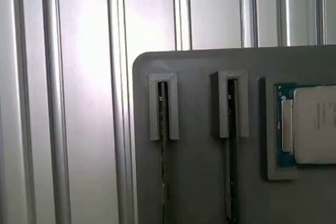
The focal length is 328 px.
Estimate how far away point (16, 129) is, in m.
0.204
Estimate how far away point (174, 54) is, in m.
0.190
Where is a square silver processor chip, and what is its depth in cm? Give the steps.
Location: (325, 124)
Opposite edges: (328, 86), (328, 163)
Apparent span = 163 - 86 = 77 px
True span ~ 4.2 cm
Depth = focal length * true span / apparent span = 328 * 4.2 / 77 = 17.9 cm
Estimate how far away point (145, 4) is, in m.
0.198
